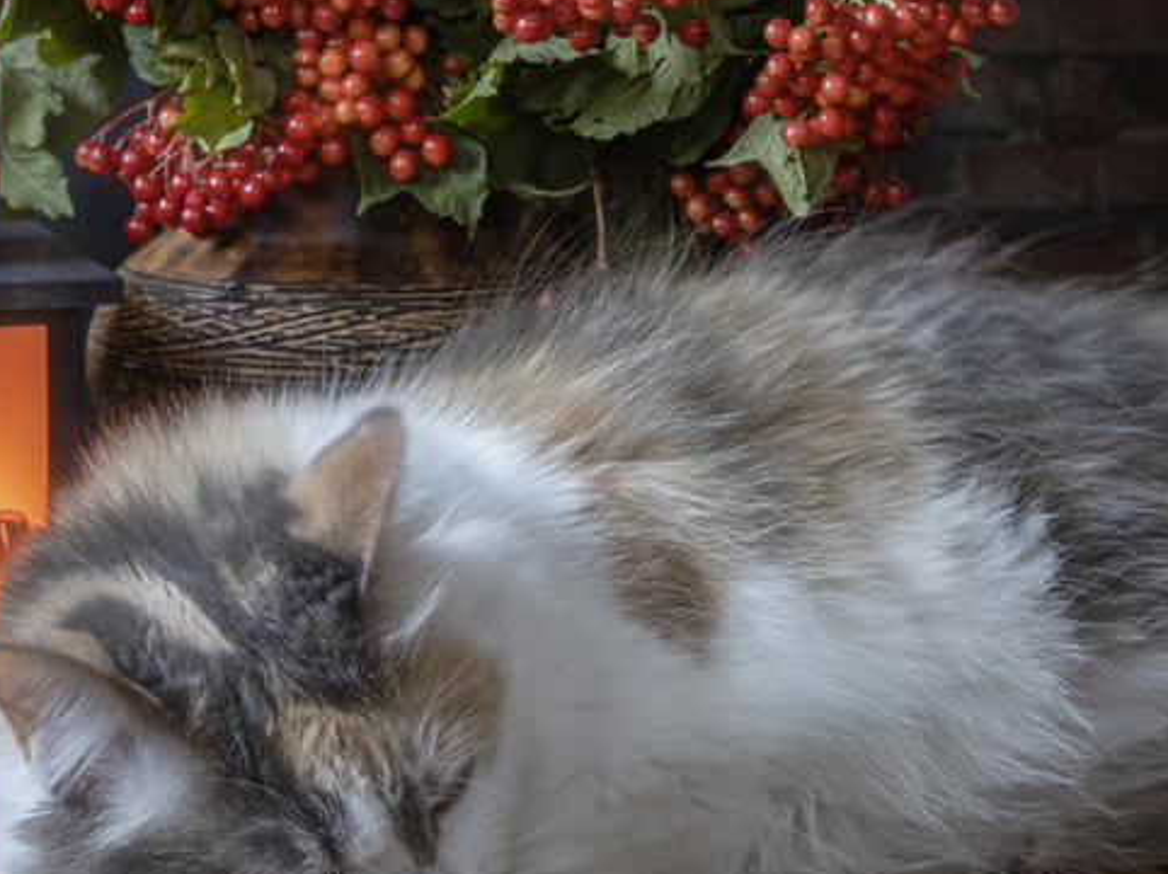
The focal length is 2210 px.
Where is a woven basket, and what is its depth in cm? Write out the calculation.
Location: (284, 296)
Endpoints: (90, 347), (502, 245)
Apparent size = sqrt((502 - 90)**2 + (347 - 245)**2) = 424 px
Physical size ~ 12.0 cm
Distance from the camera = focal length * physical size / apparent size = 2210 * 12.0 / 424 = 62.5 cm
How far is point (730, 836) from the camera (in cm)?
51.7
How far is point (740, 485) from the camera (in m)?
0.55
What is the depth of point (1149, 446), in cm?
58.8
